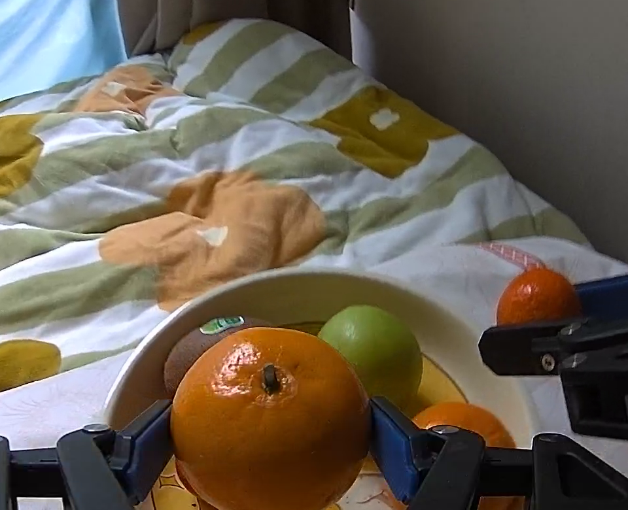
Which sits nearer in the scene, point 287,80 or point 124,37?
point 287,80

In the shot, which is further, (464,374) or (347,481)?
(464,374)

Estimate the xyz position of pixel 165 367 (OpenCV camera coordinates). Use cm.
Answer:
(-7.1, 5.3, 22.0)

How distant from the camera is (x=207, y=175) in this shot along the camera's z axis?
688 millimetres

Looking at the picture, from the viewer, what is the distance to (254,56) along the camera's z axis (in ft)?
3.04

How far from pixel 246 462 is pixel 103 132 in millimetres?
710

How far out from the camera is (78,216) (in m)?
0.63

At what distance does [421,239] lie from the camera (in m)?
0.59

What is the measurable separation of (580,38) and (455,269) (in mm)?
640

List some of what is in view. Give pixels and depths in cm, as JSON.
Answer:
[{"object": "wall", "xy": [606, 40], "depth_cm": 63.6}, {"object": "cream bowl", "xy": [279, 284], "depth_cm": 26.3}]

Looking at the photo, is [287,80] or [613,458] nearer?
[613,458]

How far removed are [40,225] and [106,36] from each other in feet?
2.66

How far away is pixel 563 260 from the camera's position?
1.041ft

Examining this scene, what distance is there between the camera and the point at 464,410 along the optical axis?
18.5 centimetres

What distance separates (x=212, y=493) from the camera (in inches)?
4.62

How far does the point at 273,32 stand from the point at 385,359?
901 millimetres

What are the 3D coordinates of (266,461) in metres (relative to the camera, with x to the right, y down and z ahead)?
(-0.011, 0.051, 0.112)

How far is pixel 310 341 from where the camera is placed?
13.5 centimetres
